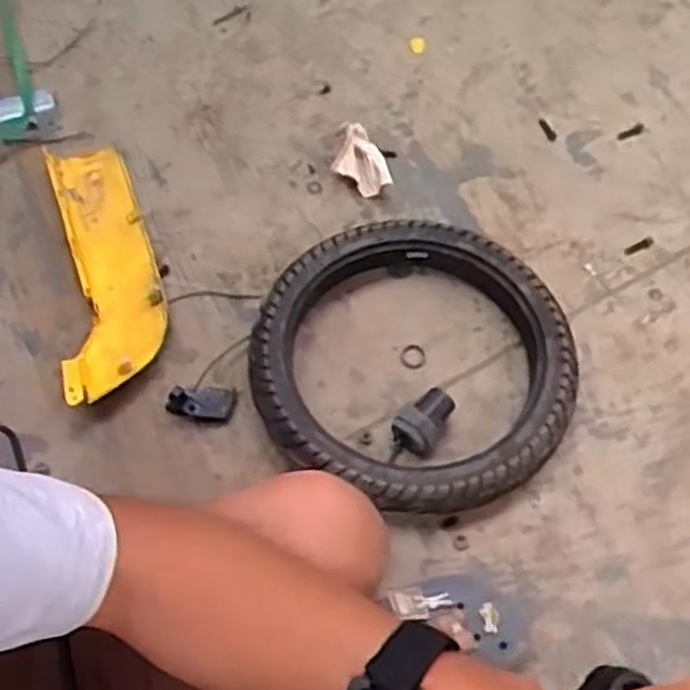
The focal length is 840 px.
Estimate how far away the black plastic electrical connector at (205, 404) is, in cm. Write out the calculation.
Edge pixels: (166, 402), (236, 405)
True span ≈ 8.1 cm
Span in the image = sqrt((236 - 166)^2 + (405 - 402)^2) = 70 px
Distance = focal length * true span / span in the image = 840 * 8.1 / 70 = 97.2 cm
